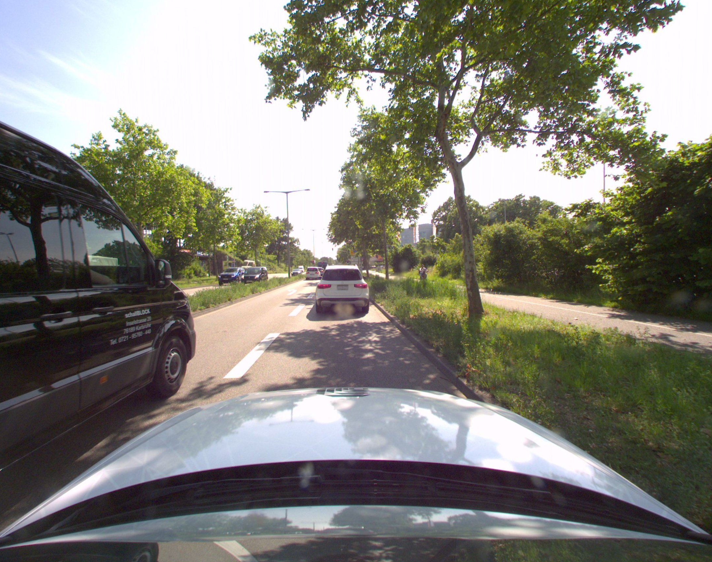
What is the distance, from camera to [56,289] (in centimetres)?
221

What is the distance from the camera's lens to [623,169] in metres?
8.84

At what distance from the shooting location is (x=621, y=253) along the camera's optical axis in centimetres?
1074

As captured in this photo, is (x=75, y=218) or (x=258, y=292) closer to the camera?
(x=75, y=218)

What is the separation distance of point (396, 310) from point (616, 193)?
8.07 metres

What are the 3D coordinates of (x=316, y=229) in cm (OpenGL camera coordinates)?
(-930, 1167, -7229)

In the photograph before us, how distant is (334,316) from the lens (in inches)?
396

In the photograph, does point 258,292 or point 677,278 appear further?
point 258,292

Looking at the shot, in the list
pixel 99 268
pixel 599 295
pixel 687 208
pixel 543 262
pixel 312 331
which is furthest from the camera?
pixel 543 262

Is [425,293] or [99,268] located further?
[425,293]

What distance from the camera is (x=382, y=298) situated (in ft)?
45.6

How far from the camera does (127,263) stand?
279cm

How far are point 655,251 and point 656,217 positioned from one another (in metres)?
1.85

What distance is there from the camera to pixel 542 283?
17.0 metres

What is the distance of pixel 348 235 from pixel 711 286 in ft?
153

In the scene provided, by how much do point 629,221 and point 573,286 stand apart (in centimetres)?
484

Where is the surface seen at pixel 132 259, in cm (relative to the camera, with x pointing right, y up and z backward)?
(-210, 20, -284)

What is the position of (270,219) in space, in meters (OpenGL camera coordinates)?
(-14.71, 10.36, -52.88)

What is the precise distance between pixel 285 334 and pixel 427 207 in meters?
21.0

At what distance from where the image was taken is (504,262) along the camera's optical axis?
64.6 feet

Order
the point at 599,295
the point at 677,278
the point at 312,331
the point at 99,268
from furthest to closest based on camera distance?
the point at 599,295 → the point at 677,278 → the point at 312,331 → the point at 99,268

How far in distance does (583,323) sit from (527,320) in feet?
3.49

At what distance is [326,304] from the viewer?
1029 cm
